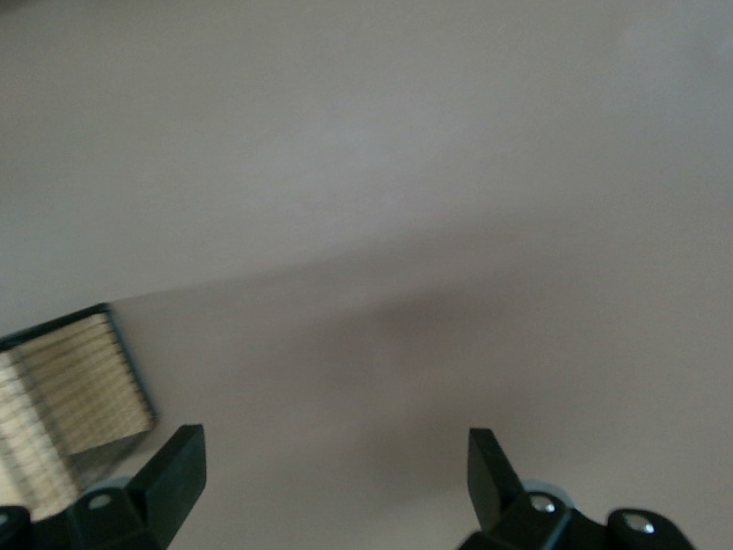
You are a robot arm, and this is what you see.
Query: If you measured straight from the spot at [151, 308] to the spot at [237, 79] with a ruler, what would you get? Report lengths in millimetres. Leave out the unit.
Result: 283
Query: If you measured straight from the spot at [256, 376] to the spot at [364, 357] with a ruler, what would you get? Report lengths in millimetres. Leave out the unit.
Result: 134
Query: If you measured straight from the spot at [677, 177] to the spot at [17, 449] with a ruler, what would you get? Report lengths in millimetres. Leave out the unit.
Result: 725
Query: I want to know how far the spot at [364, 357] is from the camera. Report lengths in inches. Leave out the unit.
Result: 21
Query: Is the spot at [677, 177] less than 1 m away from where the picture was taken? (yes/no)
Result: yes
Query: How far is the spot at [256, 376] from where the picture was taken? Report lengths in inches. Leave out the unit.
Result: 22
